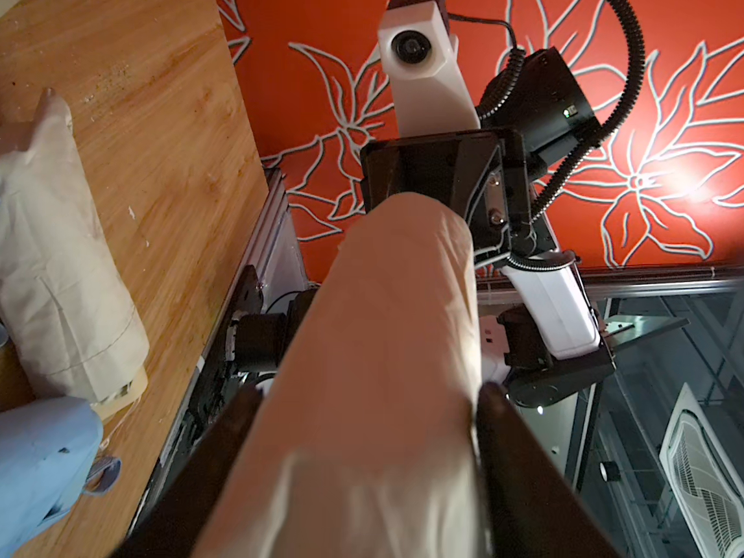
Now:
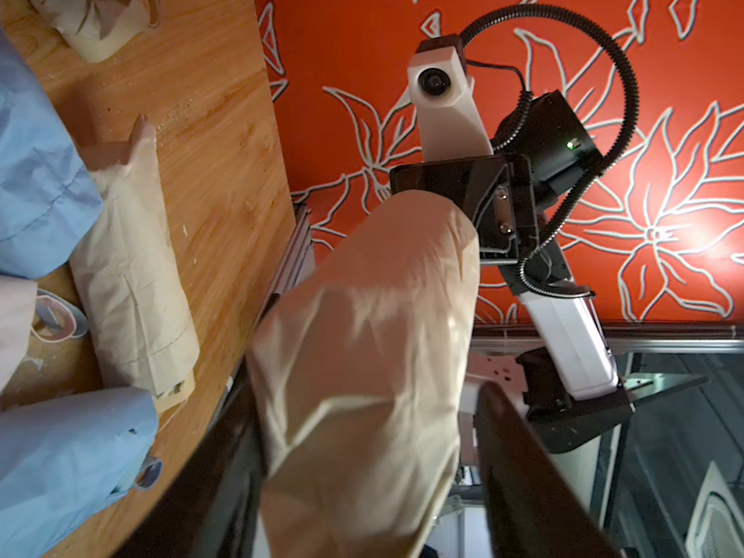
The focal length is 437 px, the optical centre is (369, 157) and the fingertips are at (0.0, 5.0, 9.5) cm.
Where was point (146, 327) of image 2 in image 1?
[75, 333]
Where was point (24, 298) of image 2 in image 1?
out of view
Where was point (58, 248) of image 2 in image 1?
out of view
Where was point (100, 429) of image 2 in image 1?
[18, 458]
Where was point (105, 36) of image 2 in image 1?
out of view
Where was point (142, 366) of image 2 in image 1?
[76, 373]
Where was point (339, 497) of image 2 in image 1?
out of view
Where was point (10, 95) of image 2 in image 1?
out of view
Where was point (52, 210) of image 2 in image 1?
out of view
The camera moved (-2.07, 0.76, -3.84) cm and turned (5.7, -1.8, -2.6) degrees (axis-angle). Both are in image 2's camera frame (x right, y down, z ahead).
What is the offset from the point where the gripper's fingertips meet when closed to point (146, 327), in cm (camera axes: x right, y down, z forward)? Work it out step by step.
Match in image 1: (75, 333)
Lens distortion: small
With the camera's turn undone = (75, 333) rotated by (-5.7, 1.8, 2.6) degrees = (73, 368)
Shift in x = 73 - 146 = -73 px
Pixels from centre = 73 - 369 = -296 px
Depth = (focal length * move right - pixels from centre * move ahead) / shift = (437 * (-2.07) - (-296) * (-3.84)) / (-73) = (-904.59 - 1136.64) / (-73) = -2041.23 / (-73) = 28.0 cm
Right of the camera: about -14.4 cm
Down from the camera: about 10.2 cm
From the fingertips = (right, down, depth) - fingertips = (-14.4, 10.2, 28.0) - (0.0, 5.0, 9.5) = (-14.4, 5.2, 18.5) cm
Would the fingertips close on that exact spot? no
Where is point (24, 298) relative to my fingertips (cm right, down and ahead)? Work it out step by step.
Match in image 1: out of view, so can't triangulate
Depth by eye: about 20.4 cm
Right of the camera: about -16.2 cm
Down from the camera: about 6.2 cm
From the fingertips = (right, down, depth) - fingertips = (-16.2, 6.2, 20.4) - (0.0, 5.0, 9.5) = (-16.2, 1.2, 10.9) cm
Would the fingertips close on that exact spot? no
